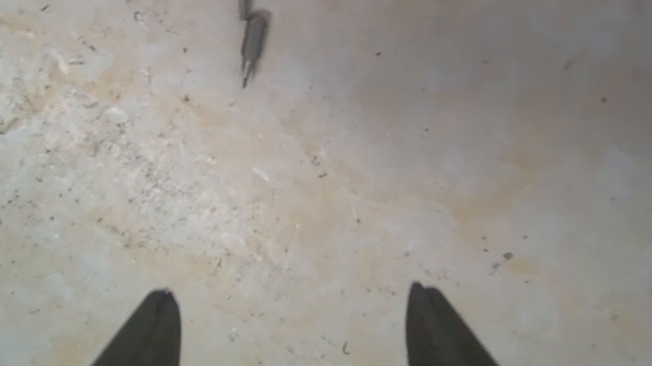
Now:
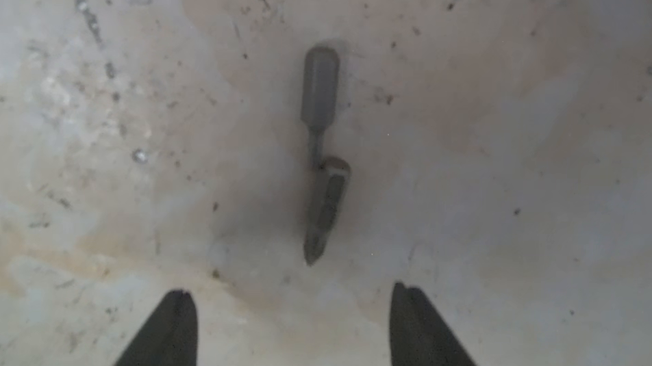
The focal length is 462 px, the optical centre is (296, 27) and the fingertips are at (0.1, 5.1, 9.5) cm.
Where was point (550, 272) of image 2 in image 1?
[407, 99]
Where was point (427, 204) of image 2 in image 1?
[319, 48]
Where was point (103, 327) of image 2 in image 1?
[115, 137]
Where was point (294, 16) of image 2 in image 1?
out of view
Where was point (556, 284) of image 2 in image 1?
[412, 107]
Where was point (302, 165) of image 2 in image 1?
[237, 19]
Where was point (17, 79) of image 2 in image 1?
out of view
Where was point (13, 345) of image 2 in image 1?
[58, 150]
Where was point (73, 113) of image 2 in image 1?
out of view
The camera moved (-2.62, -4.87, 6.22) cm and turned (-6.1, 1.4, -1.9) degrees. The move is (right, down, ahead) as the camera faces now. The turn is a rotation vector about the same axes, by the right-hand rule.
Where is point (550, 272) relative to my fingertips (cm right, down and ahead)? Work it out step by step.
Same point in image 1: (407, 99)
Lens distortion: small
With the camera's turn undone = (407, 99) rotated by (6.1, -1.4, 1.9) degrees = (392, 52)
Parallax in y = 52 - 272 = -220 px
Pixels from centre = 52 - 27 = 25 px
Depth = (focal length * move down - pixels from centre * move ahead) / parallax = (462 * (-4.87) - 25 * 6.22) / (-220) = (-2249.94 - 155.5) / (-220) = -2405.44 / (-220) = 10.9 cm
Right of the camera: about 6.0 cm
Down from the camera: about 5.4 cm
From the fingertips = (right, down, depth) - fingertips = (6.0, 5.4, 10.9) - (0.1, 5.1, 9.5) = (5.9, 0.3, 1.4) cm
Between the fingers? no
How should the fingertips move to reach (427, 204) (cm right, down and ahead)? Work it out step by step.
Same point in image 1: (319, 48)
Lens distortion: small
With the camera's turn undone = (319, 48) rotated by (6.1, -1.4, 1.9) degrees = (308, -1)
Parallax in y = -1 - 204 = -205 px
Pixels from centre = -1 - 27 = -28 px
Depth = (focal length * move down - pixels from centre * move ahead) / parallax = (462 * (-4.87) - (-28) * 6.22) / (-205) = (-2249.94 - (-174.16)) / (-205) = -2075.78 / (-205) = 10.1 cm
Right of the camera: about 2.9 cm
Down from the camera: about 3.6 cm
From the fingertips = (right, down, depth) - fingertips = (2.9, 3.6, 10.1) - (0.1, 5.1, 9.5) = (2.8, -1.5, 0.6) cm
Between the fingers? maybe
